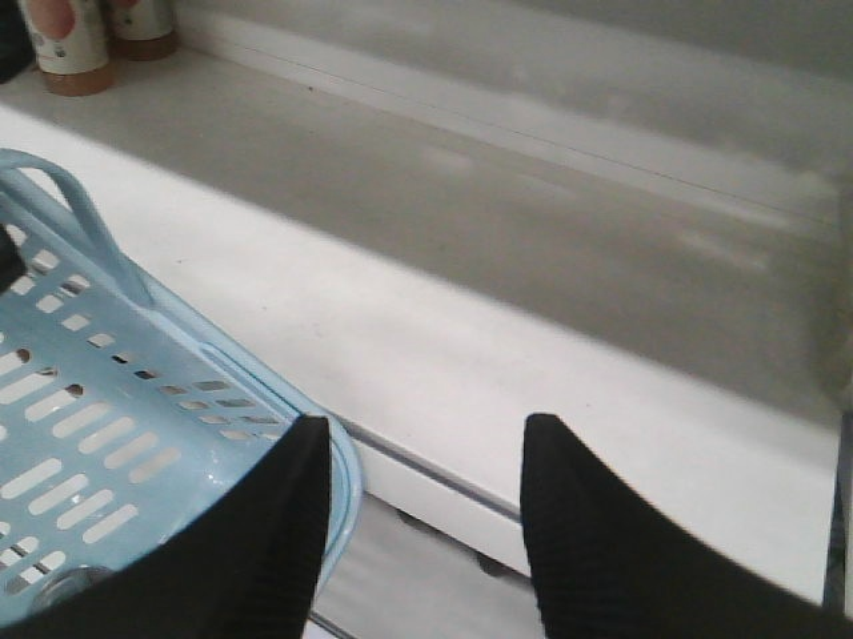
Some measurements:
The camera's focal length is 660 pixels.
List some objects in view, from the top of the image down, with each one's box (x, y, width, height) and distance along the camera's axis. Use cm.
1. white cylindrical container: [19, 0, 96, 96], 61.0 cm
2. white cylindrical container: [109, 0, 68, 61], 69.4 cm
3. light blue plastic basket: [0, 150, 361, 477], 38.2 cm

